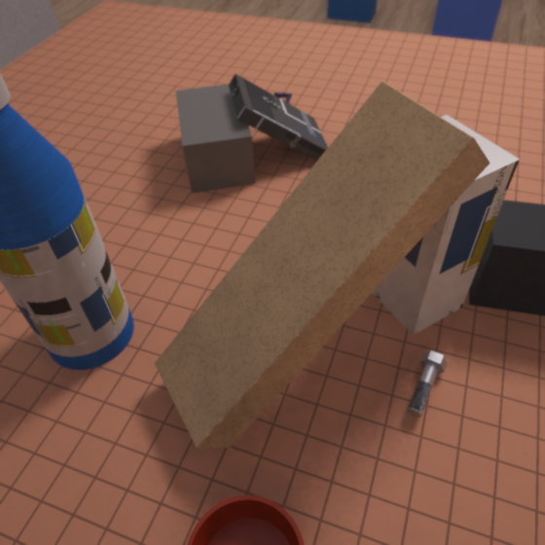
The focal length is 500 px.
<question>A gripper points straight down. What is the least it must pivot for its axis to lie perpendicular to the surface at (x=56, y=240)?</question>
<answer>89 deg</answer>
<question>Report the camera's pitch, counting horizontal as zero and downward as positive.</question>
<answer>48 deg</answer>
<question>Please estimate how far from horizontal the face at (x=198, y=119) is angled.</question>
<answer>0 deg</answer>
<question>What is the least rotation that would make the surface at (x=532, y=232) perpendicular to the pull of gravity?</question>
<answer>0 deg</answer>
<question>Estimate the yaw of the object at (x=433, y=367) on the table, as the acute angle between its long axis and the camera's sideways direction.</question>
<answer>61 deg</answer>
